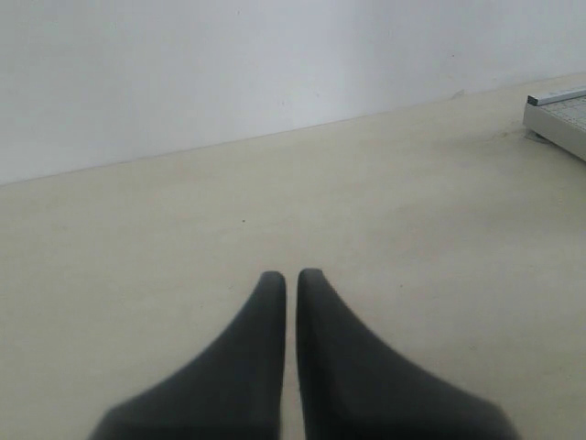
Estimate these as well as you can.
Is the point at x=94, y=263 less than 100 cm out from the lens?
yep
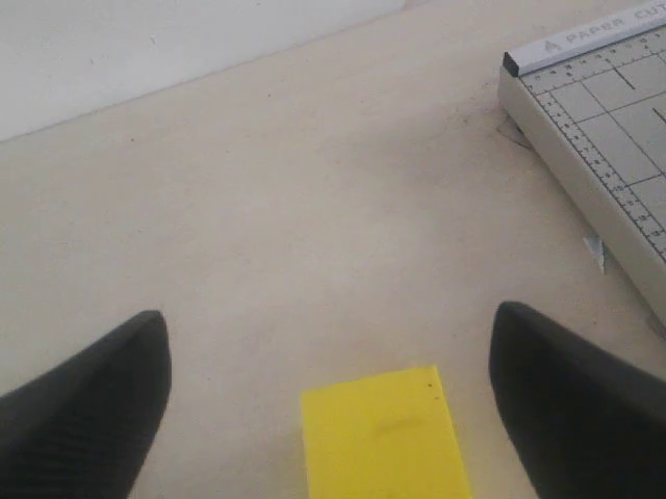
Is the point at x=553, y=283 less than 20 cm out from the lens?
nope
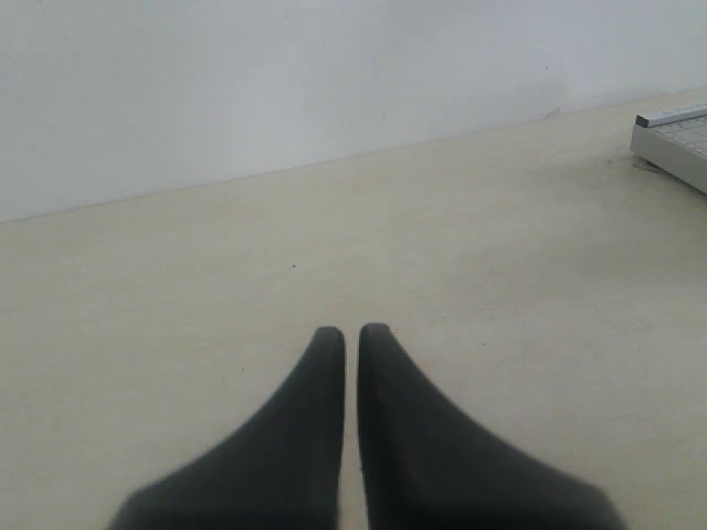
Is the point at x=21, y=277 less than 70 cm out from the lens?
yep
